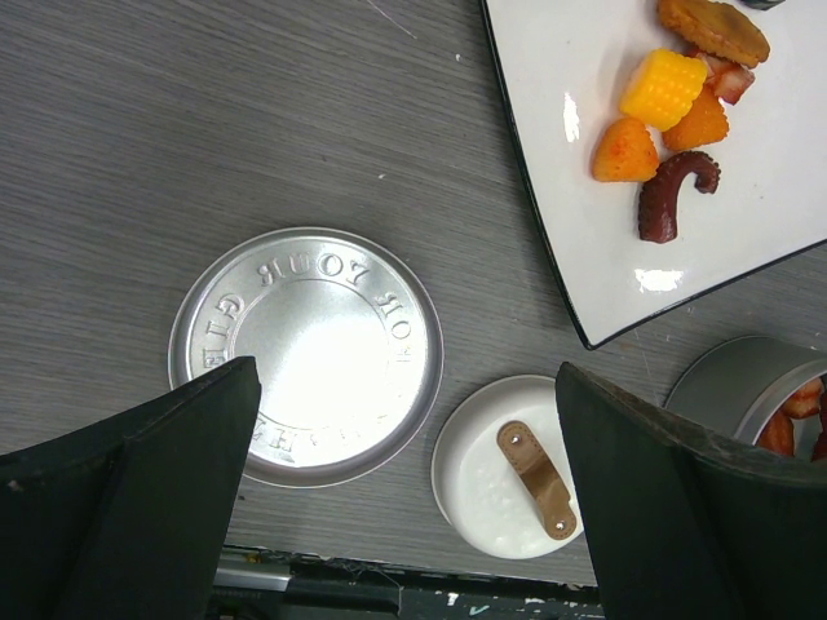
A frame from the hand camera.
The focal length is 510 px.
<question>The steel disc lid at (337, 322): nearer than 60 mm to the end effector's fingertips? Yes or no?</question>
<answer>no</answer>
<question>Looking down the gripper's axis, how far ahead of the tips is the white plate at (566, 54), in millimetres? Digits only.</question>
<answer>186</answer>
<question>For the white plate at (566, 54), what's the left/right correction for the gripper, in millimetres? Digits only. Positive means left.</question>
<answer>-81</answer>
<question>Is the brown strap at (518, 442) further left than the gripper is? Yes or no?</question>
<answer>no</answer>
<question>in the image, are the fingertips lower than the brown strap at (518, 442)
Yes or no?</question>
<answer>no</answer>
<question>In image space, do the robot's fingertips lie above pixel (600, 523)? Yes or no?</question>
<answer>yes</answer>
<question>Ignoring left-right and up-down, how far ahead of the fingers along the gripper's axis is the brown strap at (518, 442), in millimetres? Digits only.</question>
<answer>39</answer>
